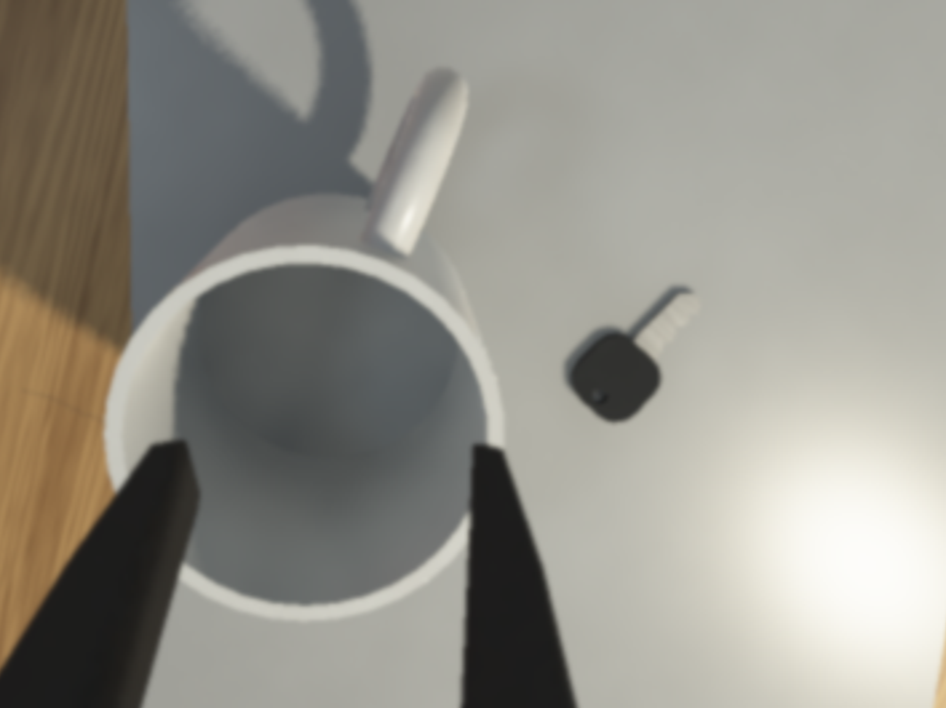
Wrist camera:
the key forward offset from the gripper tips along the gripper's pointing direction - 5.2 inches
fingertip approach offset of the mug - 4.7 inches
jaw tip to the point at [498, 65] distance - 6.8 inches
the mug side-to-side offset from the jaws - left: 1.2 inches
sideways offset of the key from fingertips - right: 2.0 inches
